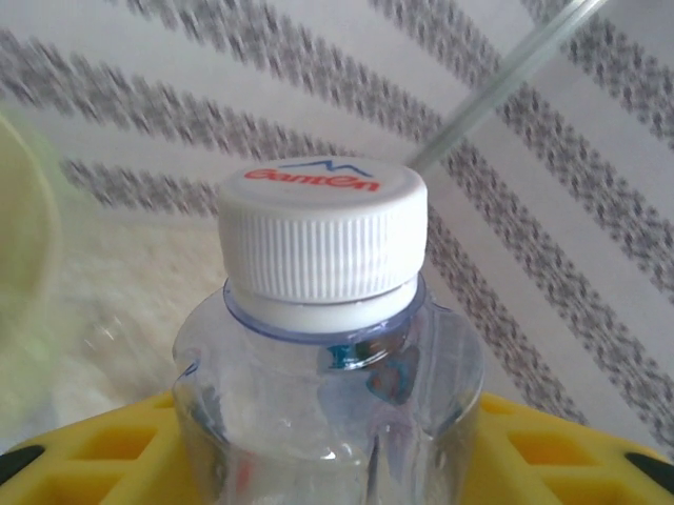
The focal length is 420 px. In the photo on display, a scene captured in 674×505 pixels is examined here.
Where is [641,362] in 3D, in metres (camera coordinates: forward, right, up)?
(0.611, 0.465, -0.159)

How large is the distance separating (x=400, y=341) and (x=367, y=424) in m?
0.018

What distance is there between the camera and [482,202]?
77.1 centimetres

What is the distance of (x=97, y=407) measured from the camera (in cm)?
44.1

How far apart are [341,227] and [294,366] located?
28mm

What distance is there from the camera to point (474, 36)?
0.637 meters

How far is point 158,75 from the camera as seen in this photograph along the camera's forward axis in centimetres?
45.8

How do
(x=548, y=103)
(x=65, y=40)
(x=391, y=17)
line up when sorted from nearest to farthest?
(x=65, y=40) → (x=391, y=17) → (x=548, y=103)

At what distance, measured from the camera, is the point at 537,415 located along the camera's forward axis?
0.077 metres

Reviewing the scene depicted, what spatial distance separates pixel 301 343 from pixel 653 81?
76.6 centimetres

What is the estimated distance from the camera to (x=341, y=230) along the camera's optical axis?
0.231 ft

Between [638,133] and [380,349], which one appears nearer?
[380,349]

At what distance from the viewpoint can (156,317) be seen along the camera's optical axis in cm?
55.6

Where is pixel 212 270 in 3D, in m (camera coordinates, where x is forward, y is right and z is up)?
(0.675, -0.192, -0.024)

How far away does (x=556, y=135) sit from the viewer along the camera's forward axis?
688mm

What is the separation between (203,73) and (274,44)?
0.091 meters
